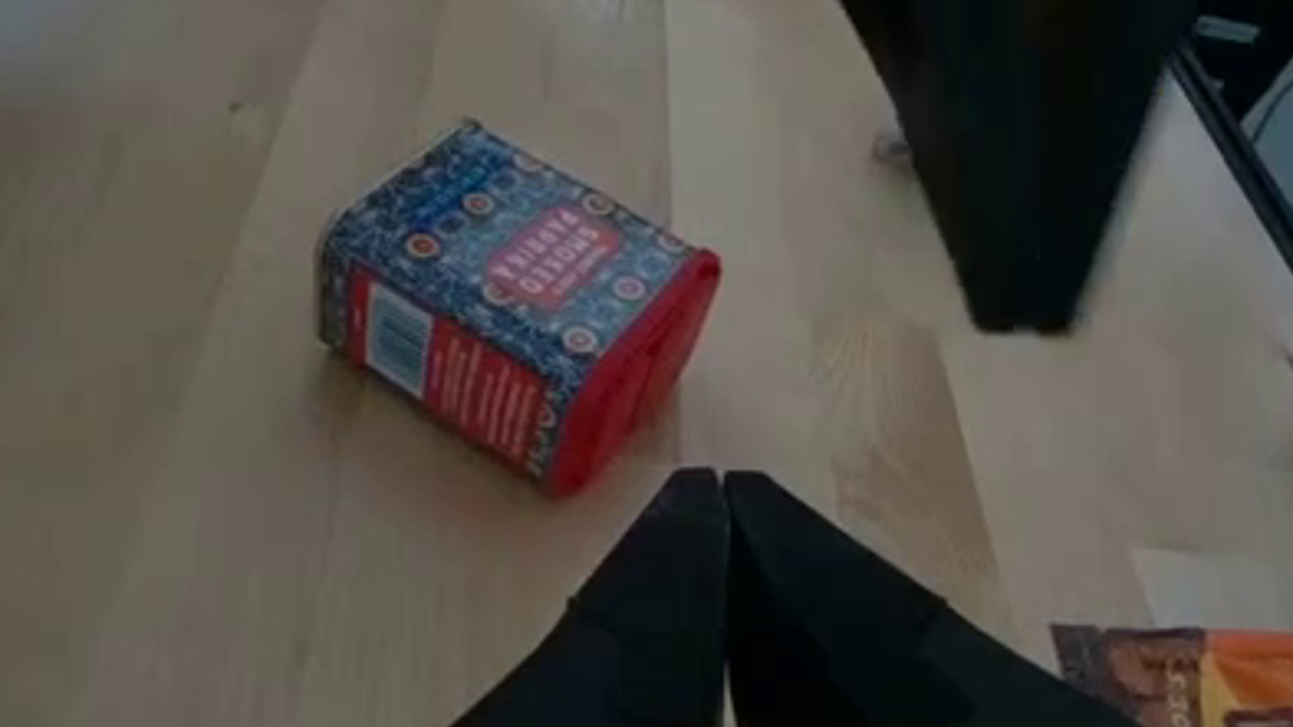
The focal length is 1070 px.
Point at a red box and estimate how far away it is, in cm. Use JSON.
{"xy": [521, 343], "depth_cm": 24.0}
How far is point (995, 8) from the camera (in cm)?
14.1
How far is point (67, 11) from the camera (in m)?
0.362
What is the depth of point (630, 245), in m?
0.268
